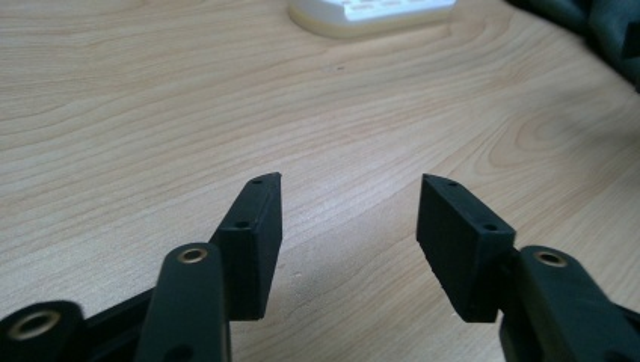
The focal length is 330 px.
1. I want to know how far the point at (601, 249) is from the camera.
approx. 6.4 inches
2. Determine the distance from the cloth at (604, 38) to the point at (458, 282).
approx. 13.9 inches
3. How far does the cloth at (604, 38) lie from the point of view of this shot?
approx. 11.8 inches
4. How far does the point at (458, 282) lie from the point of view of this shot?
approx. 3.1 inches
5. Which is nearest the camera out of the point at (450, 127) and the point at (491, 257)?
the point at (491, 257)
6. Depth-wise, the point at (488, 18) or the point at (384, 178): which comes first?
the point at (384, 178)
